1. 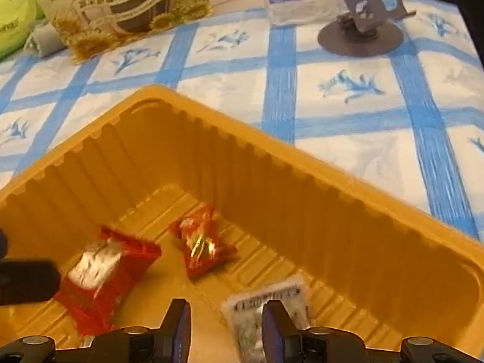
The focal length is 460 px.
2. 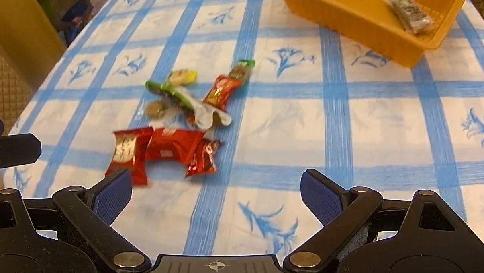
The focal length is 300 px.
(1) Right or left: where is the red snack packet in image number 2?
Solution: left
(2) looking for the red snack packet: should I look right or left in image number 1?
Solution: left
